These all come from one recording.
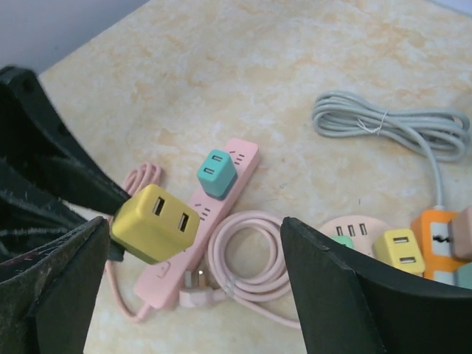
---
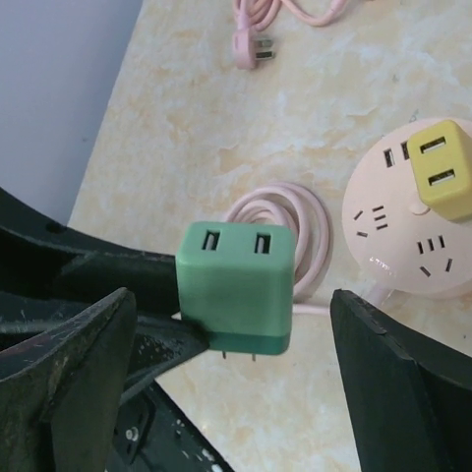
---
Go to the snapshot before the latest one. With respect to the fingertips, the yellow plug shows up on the left side of the frame.
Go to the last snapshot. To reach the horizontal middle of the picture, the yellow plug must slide left.
